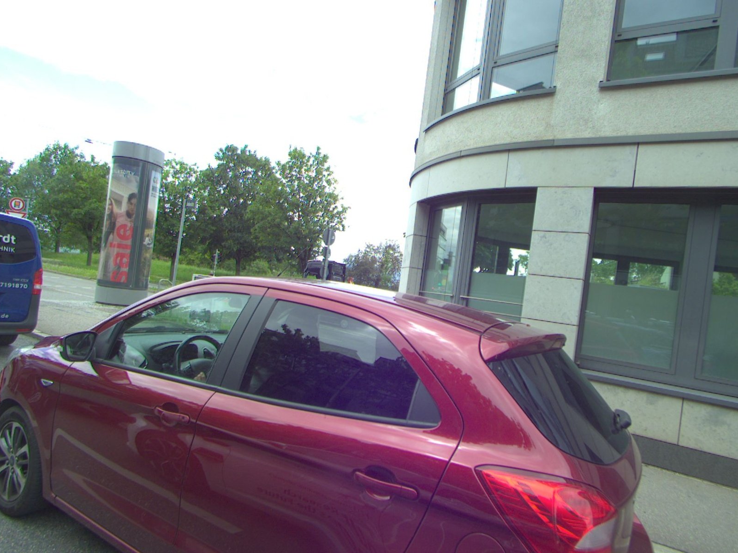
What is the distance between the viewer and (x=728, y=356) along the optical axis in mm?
4475

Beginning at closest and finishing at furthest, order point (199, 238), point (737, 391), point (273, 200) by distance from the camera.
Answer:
point (737, 391) → point (273, 200) → point (199, 238)

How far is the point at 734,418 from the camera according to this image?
13.9 ft

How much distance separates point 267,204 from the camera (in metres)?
33.7

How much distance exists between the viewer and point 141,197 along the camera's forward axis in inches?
553

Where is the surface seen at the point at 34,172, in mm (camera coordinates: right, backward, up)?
(-38172, -52810, 11400)

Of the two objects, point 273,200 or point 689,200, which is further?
point 273,200

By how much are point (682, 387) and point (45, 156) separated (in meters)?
66.3

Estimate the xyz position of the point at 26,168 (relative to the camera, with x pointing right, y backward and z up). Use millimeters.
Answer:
(-39227, -52909, 11853)

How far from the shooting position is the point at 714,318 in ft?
15.0

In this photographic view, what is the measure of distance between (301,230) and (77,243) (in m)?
42.9

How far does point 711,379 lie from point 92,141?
42.7m

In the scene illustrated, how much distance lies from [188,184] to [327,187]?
12.4 meters

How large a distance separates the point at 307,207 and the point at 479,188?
89.8ft

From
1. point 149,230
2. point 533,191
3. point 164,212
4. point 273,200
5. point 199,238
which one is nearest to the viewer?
point 533,191

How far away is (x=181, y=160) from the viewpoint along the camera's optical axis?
3887 cm

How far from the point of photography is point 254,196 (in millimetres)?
40467

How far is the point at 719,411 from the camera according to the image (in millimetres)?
4300

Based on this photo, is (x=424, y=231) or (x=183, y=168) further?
(x=183, y=168)

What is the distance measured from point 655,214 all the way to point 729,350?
8.61 feet

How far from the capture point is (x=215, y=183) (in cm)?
4084

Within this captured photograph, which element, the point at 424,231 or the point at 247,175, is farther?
the point at 247,175

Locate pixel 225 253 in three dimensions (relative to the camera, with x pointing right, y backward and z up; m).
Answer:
(-13.44, -42.96, 2.10)
